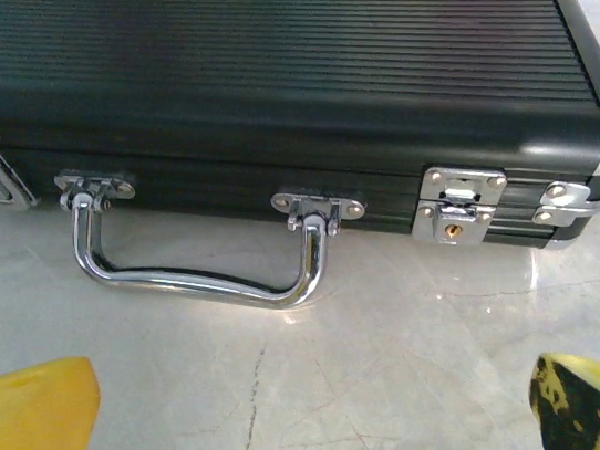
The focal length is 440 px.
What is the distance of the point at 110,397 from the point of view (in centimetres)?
15.5

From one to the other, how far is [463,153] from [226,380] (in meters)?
0.11

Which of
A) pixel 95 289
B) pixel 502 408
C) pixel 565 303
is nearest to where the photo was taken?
pixel 502 408

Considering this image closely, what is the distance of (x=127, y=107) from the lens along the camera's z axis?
15.7cm

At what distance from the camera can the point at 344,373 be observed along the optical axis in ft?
0.50

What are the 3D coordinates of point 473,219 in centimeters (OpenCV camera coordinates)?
(6.1, -0.2, 15.3)

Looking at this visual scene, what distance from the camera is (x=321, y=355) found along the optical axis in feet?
0.52

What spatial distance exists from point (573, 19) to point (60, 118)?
20.1 cm

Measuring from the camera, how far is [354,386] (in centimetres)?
15.1

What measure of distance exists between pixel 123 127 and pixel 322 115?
0.239ft

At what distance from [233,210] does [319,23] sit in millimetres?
86

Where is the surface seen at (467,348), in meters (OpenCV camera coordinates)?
(0.060, 0.044, 0.155)

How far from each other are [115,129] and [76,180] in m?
0.04

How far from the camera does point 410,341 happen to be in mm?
159

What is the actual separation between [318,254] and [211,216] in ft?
0.18

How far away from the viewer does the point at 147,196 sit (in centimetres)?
18.4

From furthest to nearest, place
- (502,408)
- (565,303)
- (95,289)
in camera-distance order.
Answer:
(95,289), (565,303), (502,408)

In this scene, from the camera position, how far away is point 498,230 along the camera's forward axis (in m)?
0.16

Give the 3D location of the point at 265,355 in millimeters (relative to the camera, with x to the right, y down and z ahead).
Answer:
(-13, 48, 160)

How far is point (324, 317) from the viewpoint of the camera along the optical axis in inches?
6.58

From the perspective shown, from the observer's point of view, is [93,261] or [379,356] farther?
[93,261]
